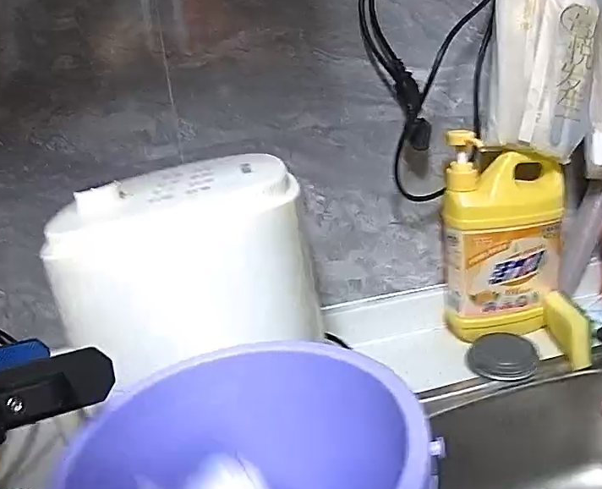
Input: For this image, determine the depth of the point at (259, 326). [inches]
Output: Depth: 14.1 in.
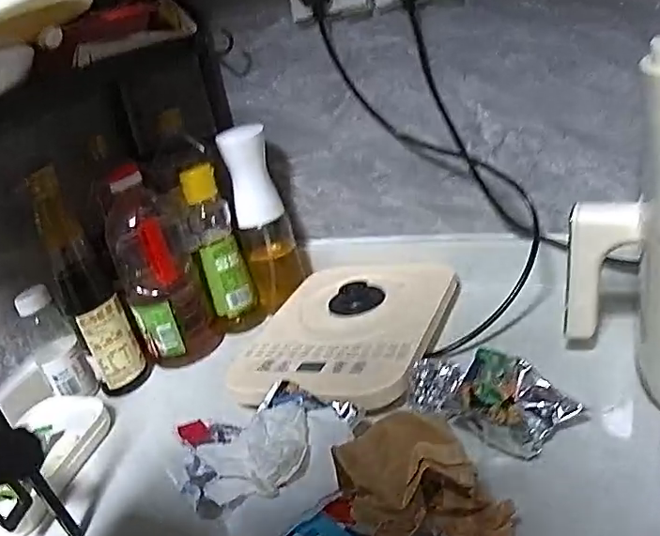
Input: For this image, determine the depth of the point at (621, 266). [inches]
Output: Depth: 20.4 in.
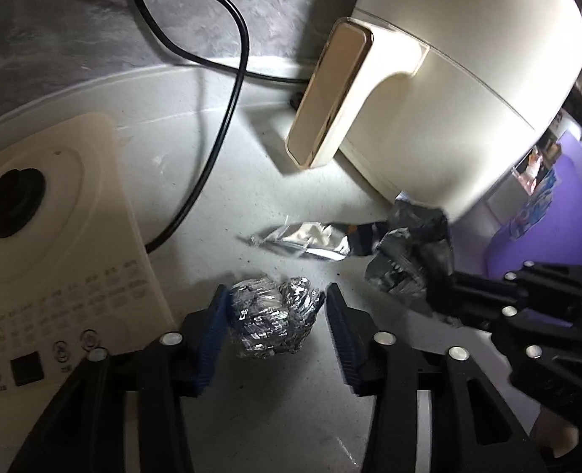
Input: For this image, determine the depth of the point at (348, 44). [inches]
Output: Depth: 4.6 in.
